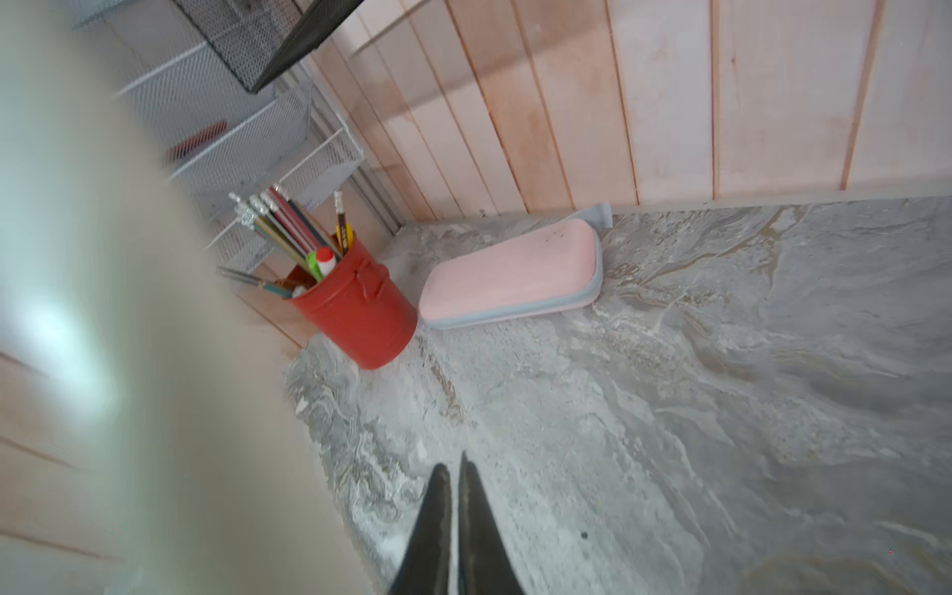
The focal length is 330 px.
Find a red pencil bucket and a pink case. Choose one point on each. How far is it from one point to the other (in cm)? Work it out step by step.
Red pencil bucket: at (358, 308), depth ≈ 32.8 cm
Pink case: at (537, 273), depth ≈ 28.0 cm
Difference in the image plane ≈ 16.7 cm
Depth difference = 32.8 - 28.0 = 4.8 cm
Straight-line distance = √(difference in the image plane² + depth difference²) = √(16.7² + 4.8²) = 17.4 cm
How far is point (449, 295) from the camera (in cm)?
32.4
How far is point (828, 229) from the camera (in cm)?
21.7
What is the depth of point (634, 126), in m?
0.303
